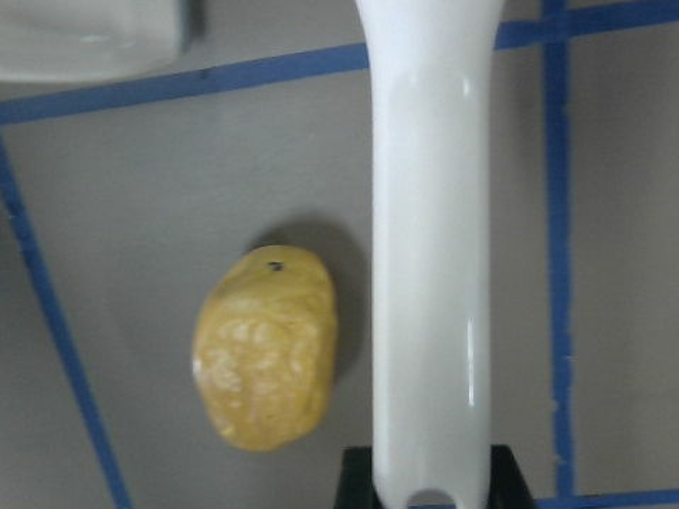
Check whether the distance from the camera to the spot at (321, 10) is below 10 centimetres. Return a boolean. False
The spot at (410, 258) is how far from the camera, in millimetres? 131 millimetres.
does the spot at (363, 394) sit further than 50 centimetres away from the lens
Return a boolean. False
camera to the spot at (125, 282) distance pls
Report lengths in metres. 0.315 metres.
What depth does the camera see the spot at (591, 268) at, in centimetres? 28.2 centimetres.
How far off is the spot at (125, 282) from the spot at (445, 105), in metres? 0.226 metres.
